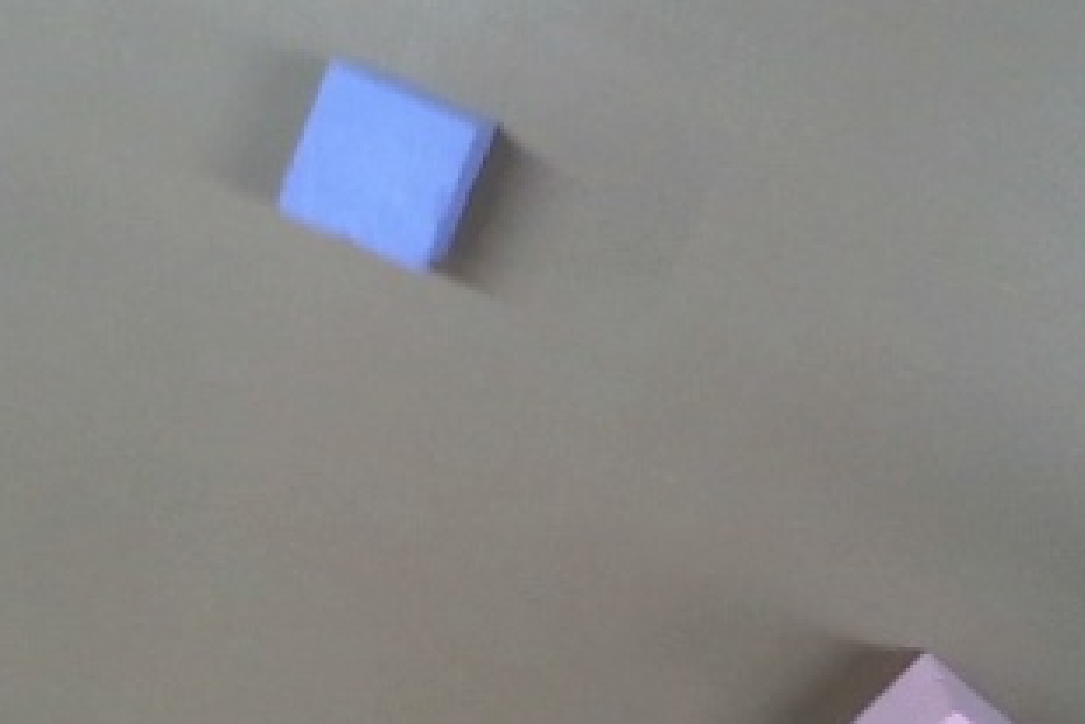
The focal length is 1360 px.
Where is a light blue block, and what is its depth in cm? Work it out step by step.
Location: (386, 162)
Endpoints: (301, 134), (467, 200)
Apparent span = sqrt((467 - 301)**2 + (200 - 134)**2) = 179 px
Real span ~ 6.6 cm
Distance from the camera = focal length * real span / apparent span = 1360 * 6.6 / 179 = 50.1 cm
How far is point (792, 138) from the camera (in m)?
0.543
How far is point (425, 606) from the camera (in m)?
0.596
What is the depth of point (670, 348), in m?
0.564
